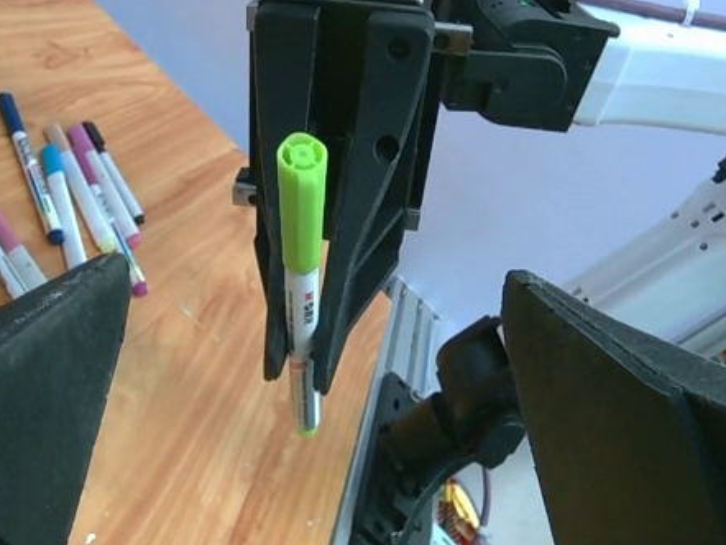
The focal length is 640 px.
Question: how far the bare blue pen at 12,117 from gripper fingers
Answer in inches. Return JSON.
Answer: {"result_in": 16.1}

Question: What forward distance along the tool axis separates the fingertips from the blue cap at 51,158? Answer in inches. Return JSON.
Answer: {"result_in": 9.6}

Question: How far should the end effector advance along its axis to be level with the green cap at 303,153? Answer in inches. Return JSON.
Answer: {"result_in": 1.1}

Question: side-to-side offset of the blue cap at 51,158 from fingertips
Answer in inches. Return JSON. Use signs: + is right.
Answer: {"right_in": -8.0}

